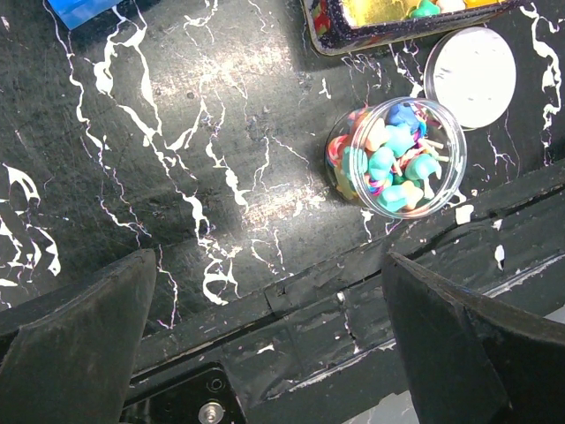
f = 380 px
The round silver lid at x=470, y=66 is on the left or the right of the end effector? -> Right
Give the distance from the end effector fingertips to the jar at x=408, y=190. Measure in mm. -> ~170 mm
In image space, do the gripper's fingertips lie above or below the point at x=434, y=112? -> Below
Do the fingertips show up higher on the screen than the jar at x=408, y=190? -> No
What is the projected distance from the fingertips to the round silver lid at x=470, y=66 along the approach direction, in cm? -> ~21.5 cm
